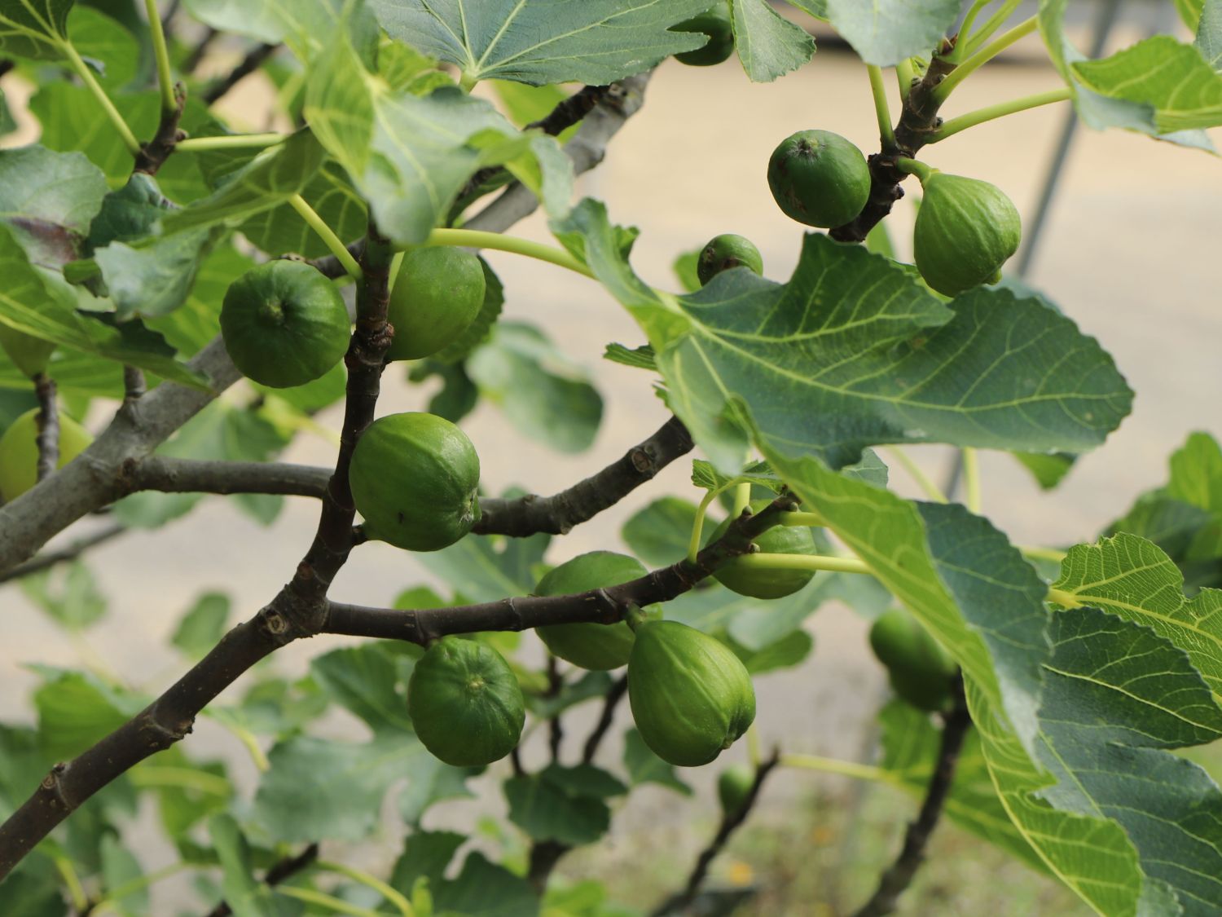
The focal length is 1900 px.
the unripe green fig seen at (x=687, y=694) span across	38 mm.
breadth of the tree branch seen at (x=588, y=488)	12 mm.
the ripening fig seen at (x=963, y=232)_width	34 mm.
the yellow-green stem seen at (x=507, y=247) width (real)	4 mm.
farther one between the thick woody branch seen at (x=552, y=606) and the yellow-green stem seen at (x=507, y=247)	The thick woody branch.
